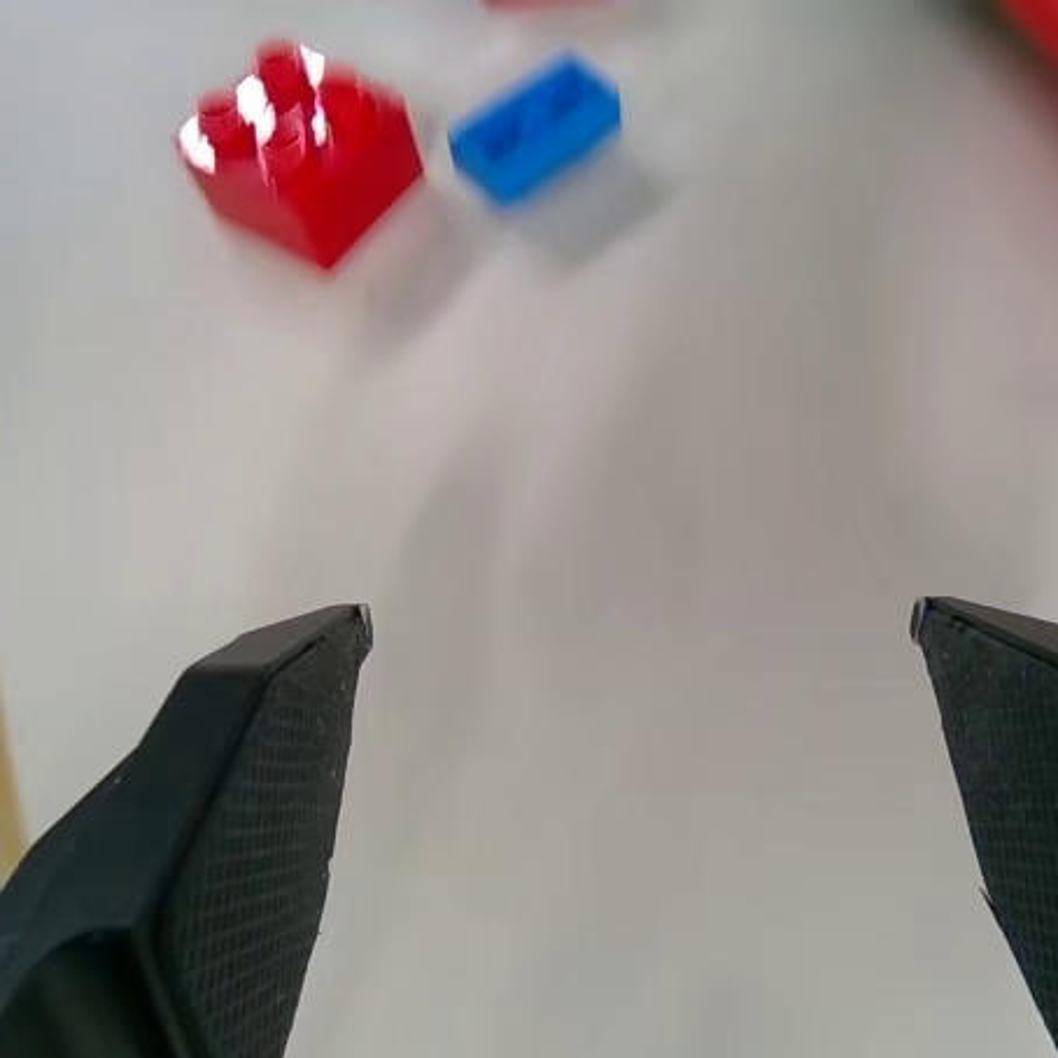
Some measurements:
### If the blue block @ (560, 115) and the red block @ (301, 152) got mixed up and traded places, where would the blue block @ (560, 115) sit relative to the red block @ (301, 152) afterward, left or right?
left

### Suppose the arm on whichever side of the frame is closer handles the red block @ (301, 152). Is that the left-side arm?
yes

